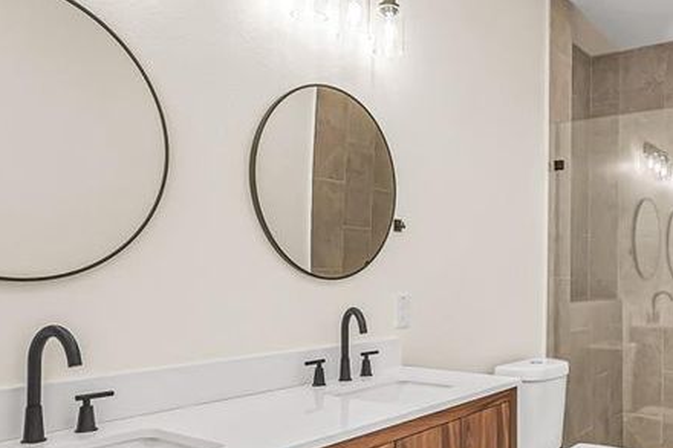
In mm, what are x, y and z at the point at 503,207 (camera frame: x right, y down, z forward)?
(731, -73, 2801)

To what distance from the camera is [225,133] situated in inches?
70.5

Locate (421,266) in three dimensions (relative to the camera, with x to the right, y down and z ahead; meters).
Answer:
(0.31, 0.15, 2.34)

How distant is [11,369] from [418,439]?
835 mm

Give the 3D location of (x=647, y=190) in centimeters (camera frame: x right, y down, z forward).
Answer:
(152, -17, 304)

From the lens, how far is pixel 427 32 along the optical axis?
245 cm

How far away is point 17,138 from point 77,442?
60cm

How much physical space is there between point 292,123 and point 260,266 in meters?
0.42

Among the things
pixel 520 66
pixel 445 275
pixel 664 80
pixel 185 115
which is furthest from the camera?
pixel 664 80

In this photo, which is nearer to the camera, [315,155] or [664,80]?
[315,155]

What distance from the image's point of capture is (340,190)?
2068mm

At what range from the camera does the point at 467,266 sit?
101 inches

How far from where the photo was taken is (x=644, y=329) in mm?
3081

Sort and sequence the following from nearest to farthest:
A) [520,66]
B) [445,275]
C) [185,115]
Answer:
[185,115], [445,275], [520,66]

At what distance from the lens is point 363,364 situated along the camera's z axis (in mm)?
2027

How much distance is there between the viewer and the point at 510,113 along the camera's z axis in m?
2.88

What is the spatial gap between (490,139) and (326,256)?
1.10 meters

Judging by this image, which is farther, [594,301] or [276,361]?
[594,301]

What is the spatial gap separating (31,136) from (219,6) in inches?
23.5

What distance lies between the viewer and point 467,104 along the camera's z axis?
8.62ft

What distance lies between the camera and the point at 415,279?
2313 millimetres

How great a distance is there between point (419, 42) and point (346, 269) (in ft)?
2.99

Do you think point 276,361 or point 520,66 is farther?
point 520,66
